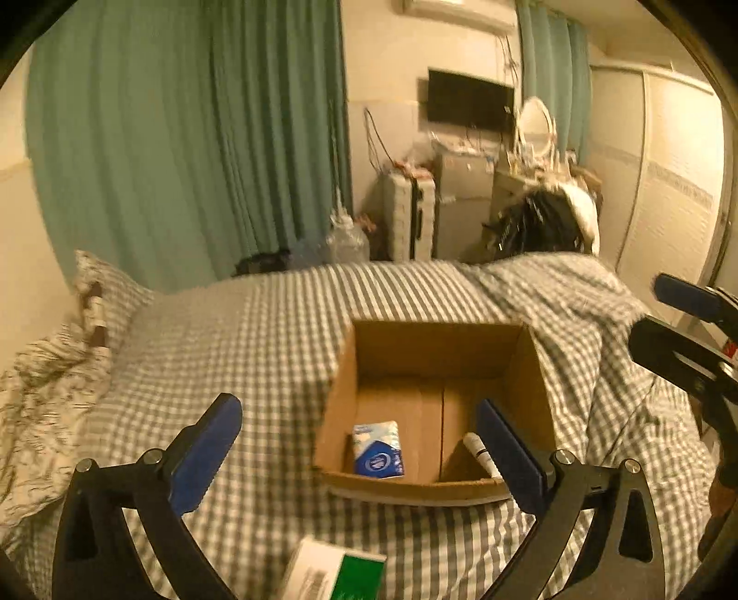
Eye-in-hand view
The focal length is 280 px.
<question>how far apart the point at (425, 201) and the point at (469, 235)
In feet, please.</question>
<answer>1.4</answer>
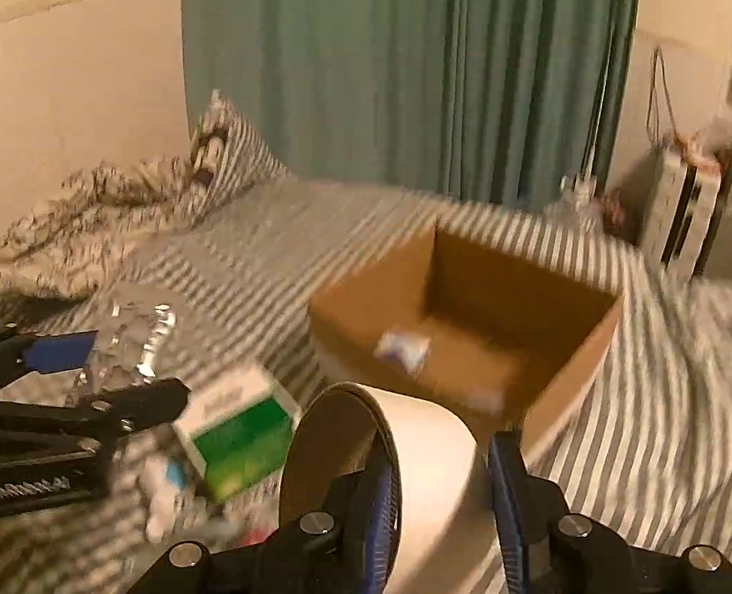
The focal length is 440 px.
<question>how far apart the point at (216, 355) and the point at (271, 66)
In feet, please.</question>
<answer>3.3</answer>
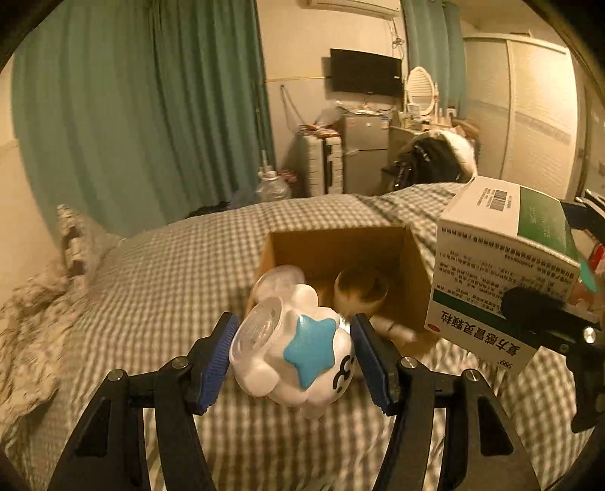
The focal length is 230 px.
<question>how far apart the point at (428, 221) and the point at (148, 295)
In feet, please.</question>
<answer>2.2</answer>
